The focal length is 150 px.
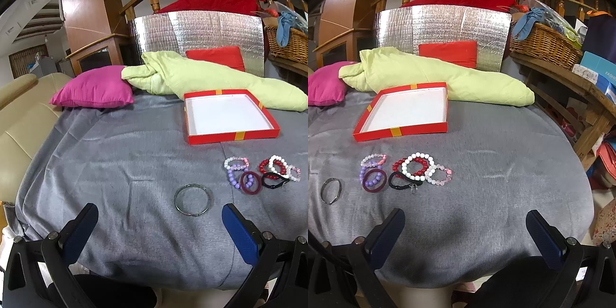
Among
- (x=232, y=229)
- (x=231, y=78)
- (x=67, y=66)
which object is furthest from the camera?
(x=67, y=66)

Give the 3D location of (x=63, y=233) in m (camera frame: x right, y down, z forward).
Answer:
(-0.053, 0.045, 0.063)

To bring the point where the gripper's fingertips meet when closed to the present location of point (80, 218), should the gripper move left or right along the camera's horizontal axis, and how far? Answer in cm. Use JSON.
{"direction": "left", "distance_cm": 5.4}

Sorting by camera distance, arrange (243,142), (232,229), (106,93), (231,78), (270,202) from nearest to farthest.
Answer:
(232,229) < (270,202) < (243,142) < (231,78) < (106,93)

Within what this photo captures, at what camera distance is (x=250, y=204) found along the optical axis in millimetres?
199

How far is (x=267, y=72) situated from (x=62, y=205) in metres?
1.478

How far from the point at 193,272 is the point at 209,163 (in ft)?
0.691

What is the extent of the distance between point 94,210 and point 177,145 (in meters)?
0.286

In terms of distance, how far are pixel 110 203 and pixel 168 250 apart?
0.475 feet

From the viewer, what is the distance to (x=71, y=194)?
0.302m

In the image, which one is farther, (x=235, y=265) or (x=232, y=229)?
(x=235, y=265)

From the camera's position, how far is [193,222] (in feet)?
0.682

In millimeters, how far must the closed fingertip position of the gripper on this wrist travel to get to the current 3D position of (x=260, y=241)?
94

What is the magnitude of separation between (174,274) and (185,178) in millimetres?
178

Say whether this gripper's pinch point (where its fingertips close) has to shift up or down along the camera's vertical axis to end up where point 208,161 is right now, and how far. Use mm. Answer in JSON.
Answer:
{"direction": "up", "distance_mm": 28}

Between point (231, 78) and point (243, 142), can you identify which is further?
point (231, 78)

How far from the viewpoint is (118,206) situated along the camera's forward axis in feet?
0.856

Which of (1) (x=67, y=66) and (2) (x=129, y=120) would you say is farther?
(1) (x=67, y=66)

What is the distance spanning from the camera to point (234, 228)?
77mm

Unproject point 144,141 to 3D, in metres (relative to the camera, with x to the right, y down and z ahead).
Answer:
(-0.027, -0.033, 0.395)

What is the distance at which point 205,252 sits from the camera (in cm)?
17.2

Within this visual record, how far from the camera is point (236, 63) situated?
2.469ft

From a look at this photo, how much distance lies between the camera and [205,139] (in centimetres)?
33.7

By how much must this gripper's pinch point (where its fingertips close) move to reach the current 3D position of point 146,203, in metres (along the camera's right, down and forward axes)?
(-0.018, 0.047, 0.124)

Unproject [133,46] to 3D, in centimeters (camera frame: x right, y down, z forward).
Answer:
(-17.2, -86.1, 91.8)

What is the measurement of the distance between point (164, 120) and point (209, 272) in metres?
0.433

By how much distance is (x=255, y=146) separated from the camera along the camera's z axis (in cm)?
29.5
